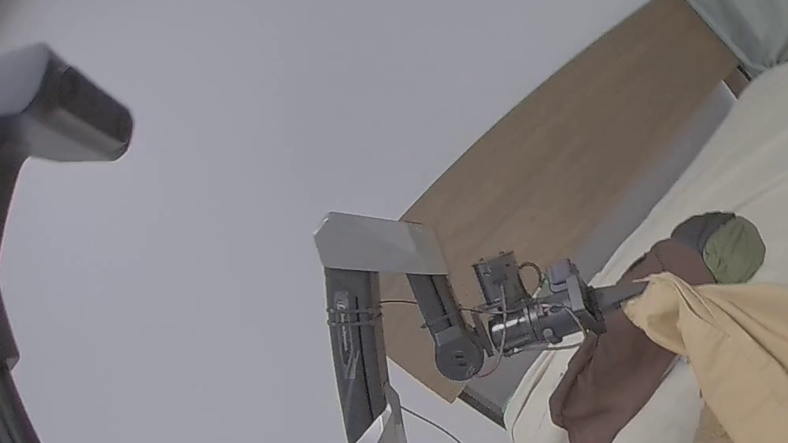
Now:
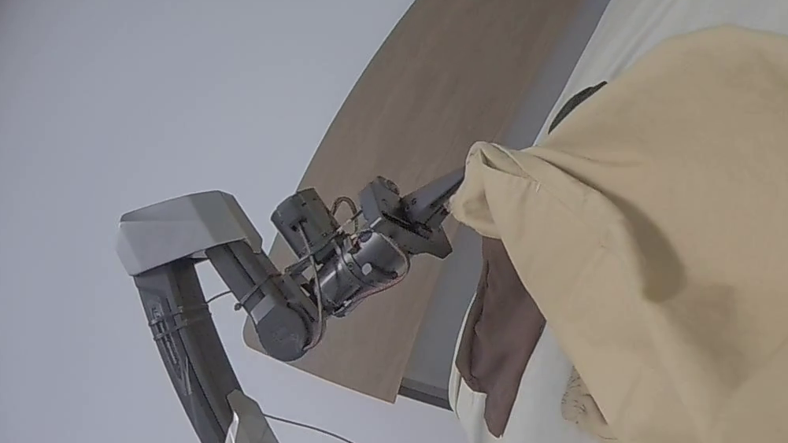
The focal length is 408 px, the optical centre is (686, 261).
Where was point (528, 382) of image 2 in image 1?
[629, 438]
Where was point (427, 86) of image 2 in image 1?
[562, 141]
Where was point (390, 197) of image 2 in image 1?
[583, 285]
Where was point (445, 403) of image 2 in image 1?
[497, 417]
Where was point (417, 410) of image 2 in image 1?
[471, 415]
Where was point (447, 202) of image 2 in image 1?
[625, 304]
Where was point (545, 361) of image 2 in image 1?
[655, 430]
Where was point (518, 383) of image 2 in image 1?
[614, 435]
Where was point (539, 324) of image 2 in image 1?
[646, 399]
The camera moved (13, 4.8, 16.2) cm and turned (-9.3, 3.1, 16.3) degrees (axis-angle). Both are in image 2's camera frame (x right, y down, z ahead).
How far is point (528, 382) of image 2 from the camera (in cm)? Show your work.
Match in image 1: (629, 438)
Lens distortion: too large to triangulate
Estimated depth ~ 44.7 cm
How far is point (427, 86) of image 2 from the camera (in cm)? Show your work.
Match in image 1: (562, 141)
Lens distortion: too large to triangulate
Estimated depth ~ 86.4 cm
